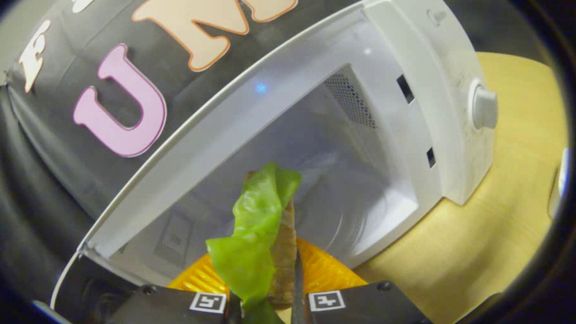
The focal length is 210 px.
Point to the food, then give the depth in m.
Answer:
(263,238), 0.096 m

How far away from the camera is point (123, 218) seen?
0.105 m

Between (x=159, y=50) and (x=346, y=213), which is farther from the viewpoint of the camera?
(x=159, y=50)

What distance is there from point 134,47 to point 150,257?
0.528 m

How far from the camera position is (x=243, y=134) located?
10.8cm

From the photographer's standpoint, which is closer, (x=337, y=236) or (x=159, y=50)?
(x=337, y=236)

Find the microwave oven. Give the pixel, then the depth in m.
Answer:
[365,129], 0.172 m

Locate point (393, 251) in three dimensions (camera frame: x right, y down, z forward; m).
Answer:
(0.137, 0.129, 0.212)

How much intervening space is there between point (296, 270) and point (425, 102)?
155 millimetres

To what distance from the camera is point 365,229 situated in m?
0.217

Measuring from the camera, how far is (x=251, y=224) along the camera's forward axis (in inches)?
4.05

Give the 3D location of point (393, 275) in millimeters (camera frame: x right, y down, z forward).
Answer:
(131, 153, 183)

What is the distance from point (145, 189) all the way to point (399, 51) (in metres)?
0.193

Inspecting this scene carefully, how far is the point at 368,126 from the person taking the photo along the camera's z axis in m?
0.160

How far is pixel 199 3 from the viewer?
327 millimetres

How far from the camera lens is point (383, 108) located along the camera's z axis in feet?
0.420

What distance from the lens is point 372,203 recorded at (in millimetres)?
236

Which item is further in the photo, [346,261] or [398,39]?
[346,261]

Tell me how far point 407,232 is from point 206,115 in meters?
0.270
